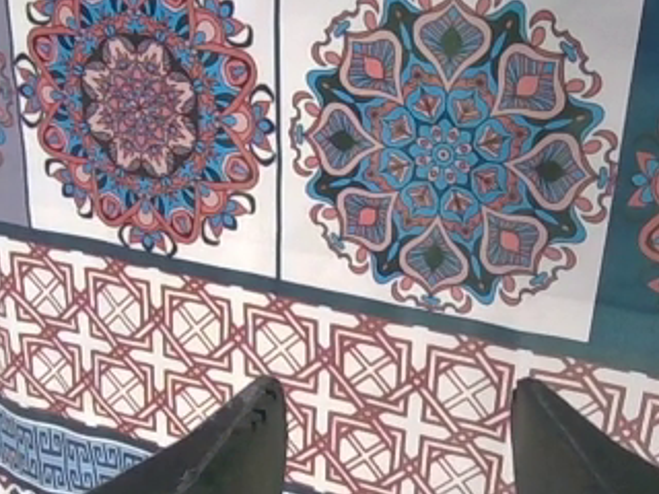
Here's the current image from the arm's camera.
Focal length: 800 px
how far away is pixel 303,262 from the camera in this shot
29.7 centimetres
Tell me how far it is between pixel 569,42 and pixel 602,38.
1.0 centimetres
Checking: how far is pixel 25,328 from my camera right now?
37.3 centimetres
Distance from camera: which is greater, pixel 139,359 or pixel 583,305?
pixel 139,359
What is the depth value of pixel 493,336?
27.2 centimetres
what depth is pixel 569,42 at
23.3 centimetres
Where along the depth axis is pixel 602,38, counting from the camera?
22.8 centimetres
